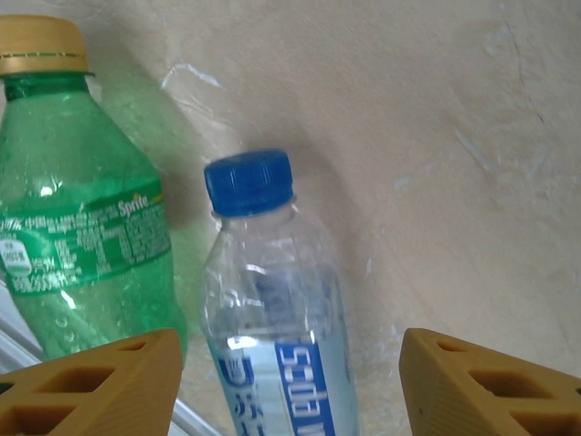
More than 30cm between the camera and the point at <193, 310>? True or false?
false
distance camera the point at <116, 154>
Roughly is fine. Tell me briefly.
About 14cm.
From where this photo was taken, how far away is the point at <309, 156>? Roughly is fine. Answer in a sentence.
The camera is 16cm from the point at <309, 156>.
